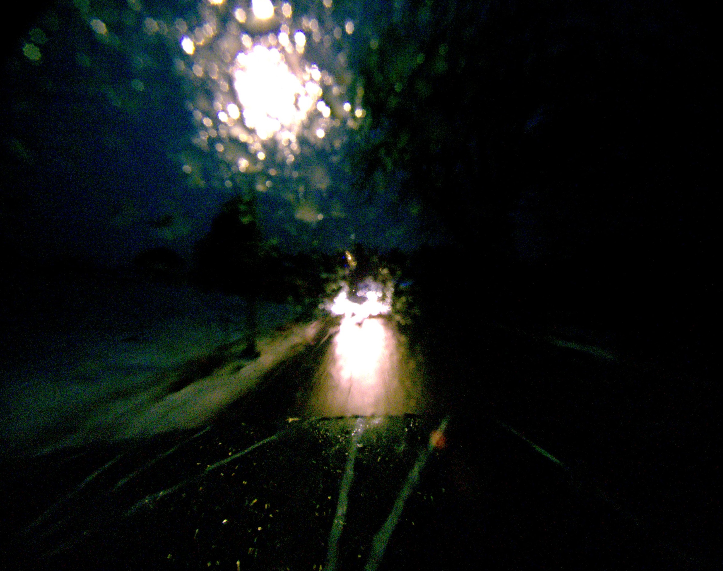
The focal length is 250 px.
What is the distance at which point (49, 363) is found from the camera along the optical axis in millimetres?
6384

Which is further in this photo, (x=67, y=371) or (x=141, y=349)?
(x=141, y=349)

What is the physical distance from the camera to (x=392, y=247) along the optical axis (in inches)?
1986

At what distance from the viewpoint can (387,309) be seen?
19039 mm

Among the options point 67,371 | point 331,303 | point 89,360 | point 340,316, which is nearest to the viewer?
point 67,371

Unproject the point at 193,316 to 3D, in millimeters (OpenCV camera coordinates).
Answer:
(-9918, 1664, 14874)

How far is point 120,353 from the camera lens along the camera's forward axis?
756 centimetres

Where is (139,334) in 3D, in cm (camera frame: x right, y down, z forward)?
(-875, 181, 993)

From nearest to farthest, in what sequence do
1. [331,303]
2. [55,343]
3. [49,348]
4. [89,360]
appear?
1. [89,360]
2. [49,348]
3. [55,343]
4. [331,303]

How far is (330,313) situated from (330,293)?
3560 cm

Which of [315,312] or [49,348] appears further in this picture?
[315,312]

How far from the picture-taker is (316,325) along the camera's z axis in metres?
11.2

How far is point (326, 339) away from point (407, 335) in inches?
110

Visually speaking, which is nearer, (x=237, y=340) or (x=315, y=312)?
(x=237, y=340)

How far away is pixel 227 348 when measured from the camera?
27.0 ft

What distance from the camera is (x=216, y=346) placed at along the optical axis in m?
8.81

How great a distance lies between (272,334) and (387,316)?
6.49 metres

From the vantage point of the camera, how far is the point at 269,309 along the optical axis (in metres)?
20.6

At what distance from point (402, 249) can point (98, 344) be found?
5225 centimetres

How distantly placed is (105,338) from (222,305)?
12541 millimetres

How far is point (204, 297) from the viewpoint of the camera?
2580 cm

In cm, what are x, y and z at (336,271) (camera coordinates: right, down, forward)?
(-721, -477, 6994)

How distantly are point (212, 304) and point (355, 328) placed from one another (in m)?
16.6
